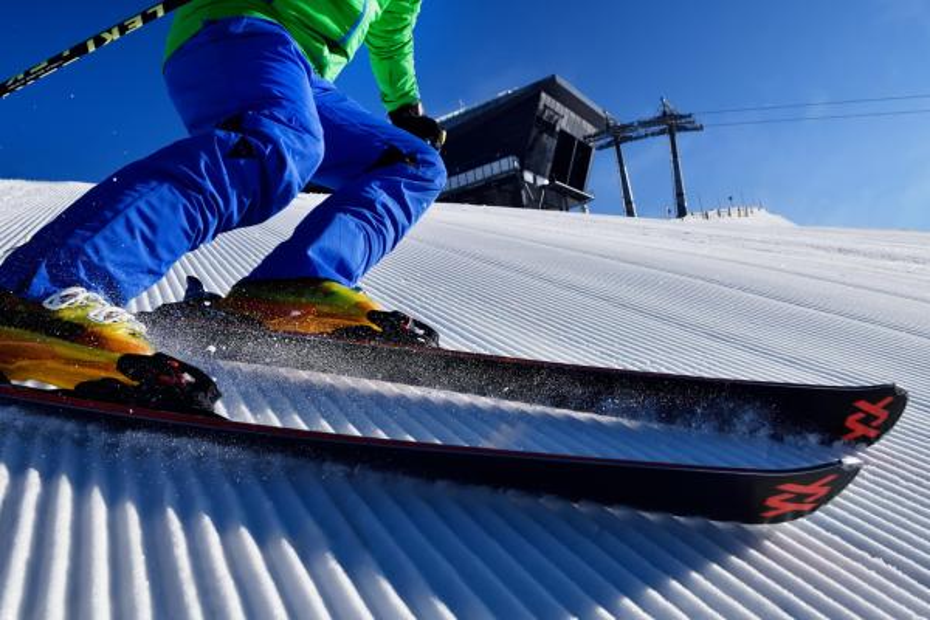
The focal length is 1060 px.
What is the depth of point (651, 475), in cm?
112.1
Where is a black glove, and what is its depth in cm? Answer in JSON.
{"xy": [419, 124], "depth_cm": 211.7}
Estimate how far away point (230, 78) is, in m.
1.514
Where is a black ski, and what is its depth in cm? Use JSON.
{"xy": [547, 383], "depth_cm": 144.2}
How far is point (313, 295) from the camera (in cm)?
154.1
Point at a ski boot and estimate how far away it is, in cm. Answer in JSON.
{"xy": [323, 310], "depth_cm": 153.5}
